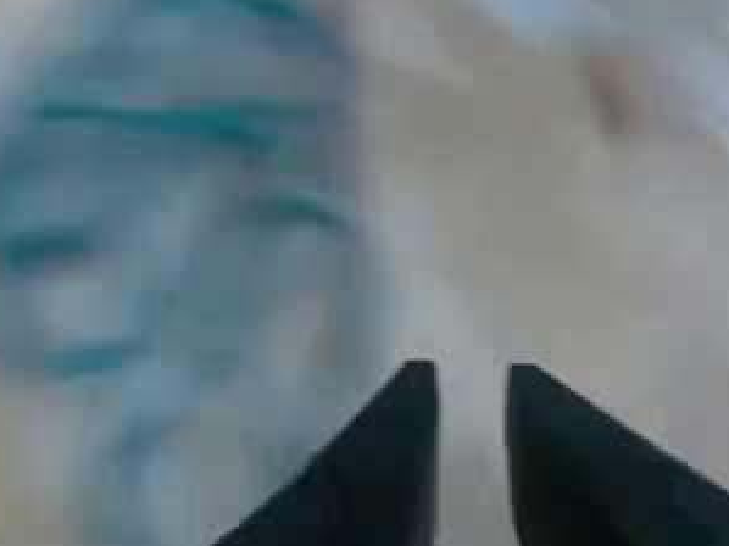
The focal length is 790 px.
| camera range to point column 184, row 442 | 5 in. |
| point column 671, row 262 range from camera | 6 in. |
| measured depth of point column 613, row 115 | 6 in. |
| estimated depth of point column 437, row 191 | 6 in. |
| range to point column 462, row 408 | 5 in. |
